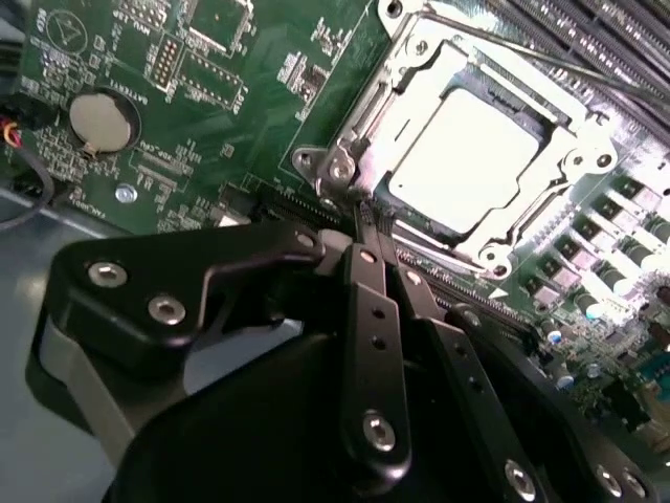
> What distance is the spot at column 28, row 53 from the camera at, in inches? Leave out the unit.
5.2
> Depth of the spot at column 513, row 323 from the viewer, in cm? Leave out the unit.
18.6
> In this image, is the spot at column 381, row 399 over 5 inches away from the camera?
no
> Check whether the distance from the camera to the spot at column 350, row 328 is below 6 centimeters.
no
